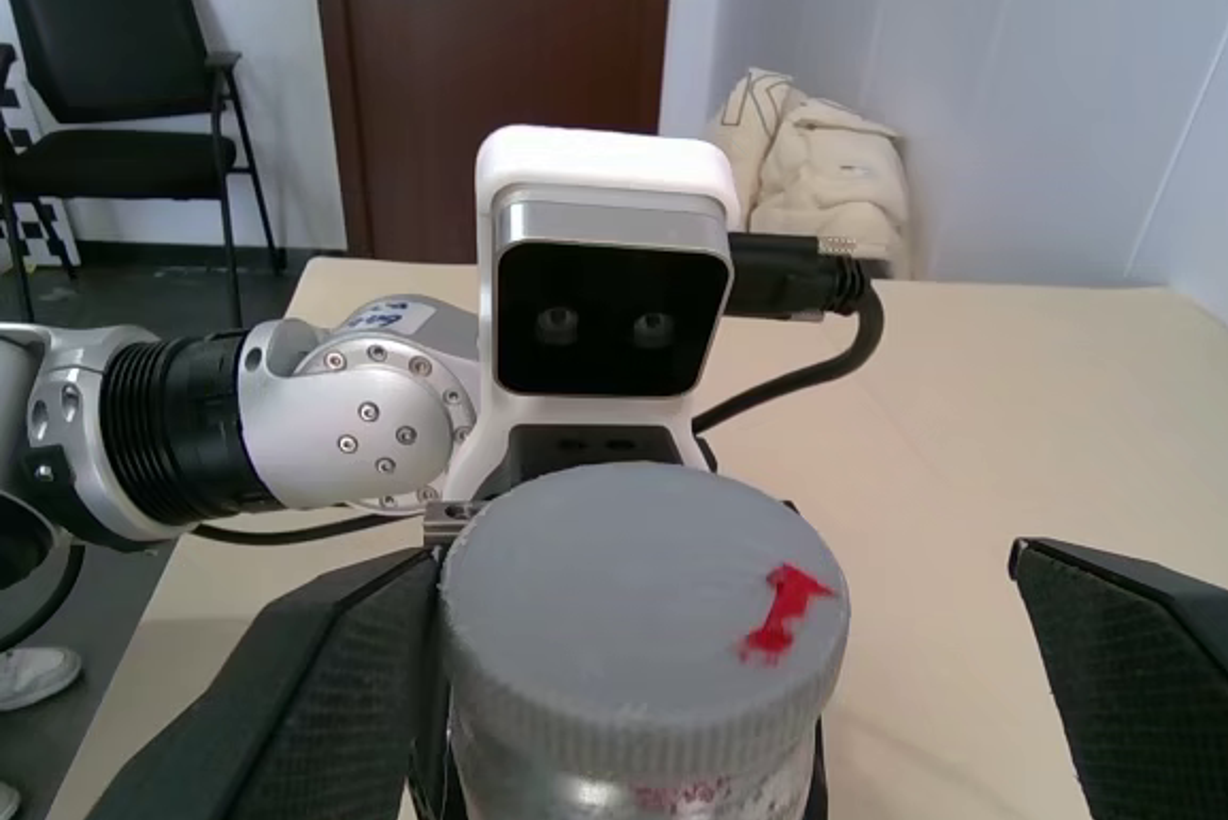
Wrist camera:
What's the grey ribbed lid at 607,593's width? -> 4.2 centimeters.
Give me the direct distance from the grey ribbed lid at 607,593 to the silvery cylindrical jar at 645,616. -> 0.6 centimeters.
